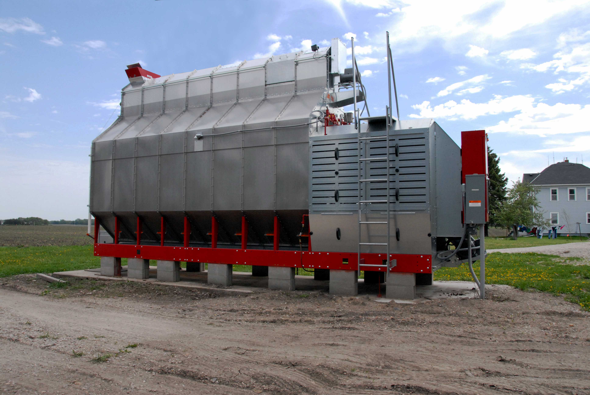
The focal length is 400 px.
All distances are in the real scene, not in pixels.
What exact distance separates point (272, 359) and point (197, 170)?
6.82 m

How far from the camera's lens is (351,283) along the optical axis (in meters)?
9.06

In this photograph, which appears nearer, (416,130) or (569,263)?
(416,130)

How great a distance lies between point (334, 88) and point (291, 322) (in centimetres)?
599

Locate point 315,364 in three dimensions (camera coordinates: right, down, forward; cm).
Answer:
(26, 208, 506)

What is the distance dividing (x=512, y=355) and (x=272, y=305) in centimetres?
458

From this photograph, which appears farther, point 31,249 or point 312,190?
point 31,249

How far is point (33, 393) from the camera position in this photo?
4293 millimetres

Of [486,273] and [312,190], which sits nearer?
[312,190]

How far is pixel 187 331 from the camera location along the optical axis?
6.77m

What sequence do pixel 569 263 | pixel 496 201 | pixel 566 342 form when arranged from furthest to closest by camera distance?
pixel 496 201
pixel 569 263
pixel 566 342

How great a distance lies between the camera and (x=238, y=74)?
11.5 m

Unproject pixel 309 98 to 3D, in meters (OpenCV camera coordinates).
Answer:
(0.37, -2.47, 10.14)

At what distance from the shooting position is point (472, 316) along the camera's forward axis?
725cm

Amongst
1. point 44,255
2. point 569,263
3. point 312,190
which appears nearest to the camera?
point 312,190

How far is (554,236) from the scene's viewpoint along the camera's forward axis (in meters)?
38.4

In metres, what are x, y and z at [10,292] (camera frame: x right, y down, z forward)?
(-7.66, 2.56, 10.88)

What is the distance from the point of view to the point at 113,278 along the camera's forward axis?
1255 cm

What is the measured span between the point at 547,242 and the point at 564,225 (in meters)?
10.9

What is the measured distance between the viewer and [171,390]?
435 cm

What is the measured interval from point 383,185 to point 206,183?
15.8 feet

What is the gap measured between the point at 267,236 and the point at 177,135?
3863mm

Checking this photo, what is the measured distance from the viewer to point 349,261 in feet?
29.3
